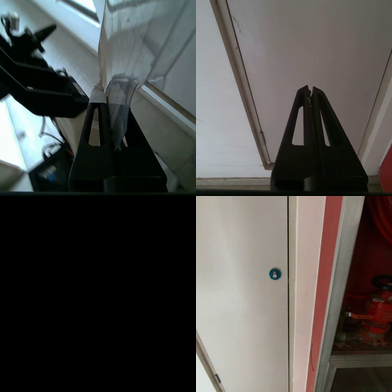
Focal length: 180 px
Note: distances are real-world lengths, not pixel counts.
Between the spot at (139, 95) and the spot at (168, 85), what's the distance?
1.5 feet
Estimate depth: the spot at (139, 95).
5.4 feet
Tell me how far into the scene the spot at (168, 164) sits, measured from the camera.
4.2 feet
